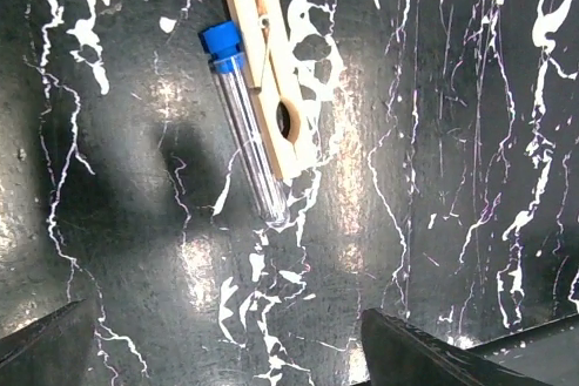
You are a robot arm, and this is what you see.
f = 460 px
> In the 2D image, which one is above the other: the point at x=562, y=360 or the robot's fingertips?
The robot's fingertips appear above the point at x=562, y=360 in the 2D image.
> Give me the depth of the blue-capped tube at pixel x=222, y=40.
In camera coordinates, the blue-capped tube has a depth of 17.4 cm.
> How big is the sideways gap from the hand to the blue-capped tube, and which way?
To be in line with the blue-capped tube, the fingertips should slide 0.4 cm left.
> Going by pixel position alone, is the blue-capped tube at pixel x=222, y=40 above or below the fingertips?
The blue-capped tube at pixel x=222, y=40 appears above the fingertips in the photo.
